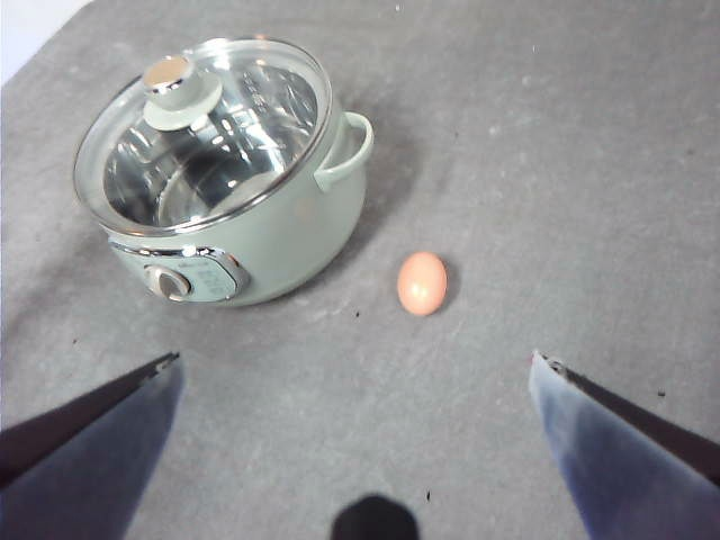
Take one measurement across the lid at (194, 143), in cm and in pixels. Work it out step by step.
Physical span: about 22.8 cm
Edge pixels: (100, 220), (305, 53)
Span in the image = sqrt((305 - 100)^2 + (220 - 53)^2) = 264 px
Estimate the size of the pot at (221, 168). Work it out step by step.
Physical span: about 23.3 cm
Edge pixels: (124, 264), (330, 86)
Span in the image = sqrt((330 - 124)^2 + (264 - 86)^2) = 272 px
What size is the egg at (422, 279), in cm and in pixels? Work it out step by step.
Physical span: about 5.4 cm
Edge pixels: (422, 252), (422, 315)
Span in the image = 315 - 252 = 63 px
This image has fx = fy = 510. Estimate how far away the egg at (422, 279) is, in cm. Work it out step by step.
Distance from the camera = focal length * physical span / span in the image = 510 * 5.4 / 63 = 43.7 cm
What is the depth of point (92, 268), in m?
0.570
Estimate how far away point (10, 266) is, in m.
0.602
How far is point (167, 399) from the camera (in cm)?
11.6
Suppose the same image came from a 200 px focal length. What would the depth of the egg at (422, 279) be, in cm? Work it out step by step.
Distance from the camera = focal length * physical span / span in the image = 200 * 5.4 / 63 = 17.1 cm
